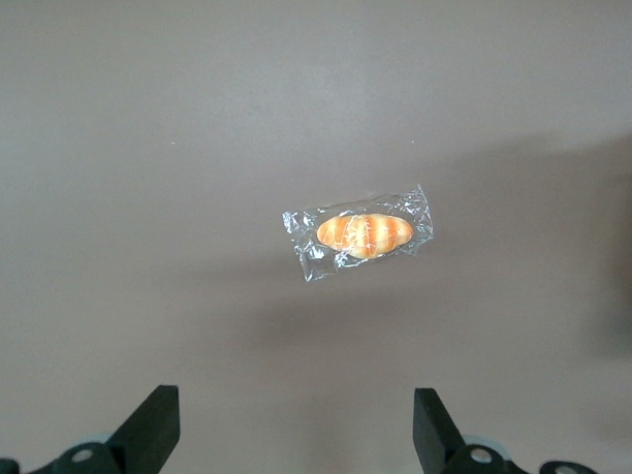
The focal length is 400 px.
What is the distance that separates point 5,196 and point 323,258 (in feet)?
1.526

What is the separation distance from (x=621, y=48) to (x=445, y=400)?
22.33 inches

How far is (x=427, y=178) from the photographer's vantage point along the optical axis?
572 millimetres

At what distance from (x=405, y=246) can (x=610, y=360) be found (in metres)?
0.391

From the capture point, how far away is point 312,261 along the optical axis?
0.595 meters

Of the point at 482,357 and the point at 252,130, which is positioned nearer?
the point at 252,130

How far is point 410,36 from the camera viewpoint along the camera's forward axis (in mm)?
537

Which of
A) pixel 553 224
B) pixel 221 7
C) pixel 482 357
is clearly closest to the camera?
pixel 221 7

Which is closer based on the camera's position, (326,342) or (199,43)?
(199,43)

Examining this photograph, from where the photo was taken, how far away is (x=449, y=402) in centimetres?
63.9

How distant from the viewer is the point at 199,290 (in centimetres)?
60.7

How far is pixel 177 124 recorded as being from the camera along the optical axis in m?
0.560

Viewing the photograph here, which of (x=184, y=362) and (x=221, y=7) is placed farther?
(x=184, y=362)

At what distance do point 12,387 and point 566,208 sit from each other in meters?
0.898

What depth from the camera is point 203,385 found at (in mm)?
637

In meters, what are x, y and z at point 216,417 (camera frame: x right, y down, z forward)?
(-0.162, 0.295, 0.647)

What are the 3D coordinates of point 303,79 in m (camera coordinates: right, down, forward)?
(-0.017, -0.214, 0.547)

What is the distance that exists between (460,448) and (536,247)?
0.566 m

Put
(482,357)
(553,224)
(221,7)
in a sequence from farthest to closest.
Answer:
(482,357) → (553,224) → (221,7)

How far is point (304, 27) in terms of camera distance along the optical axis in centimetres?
53.5

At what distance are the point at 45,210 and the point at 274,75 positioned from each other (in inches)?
15.00

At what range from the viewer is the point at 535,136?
561 millimetres

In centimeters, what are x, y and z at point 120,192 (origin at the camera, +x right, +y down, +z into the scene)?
(-28.0, -6.3, 57.8)
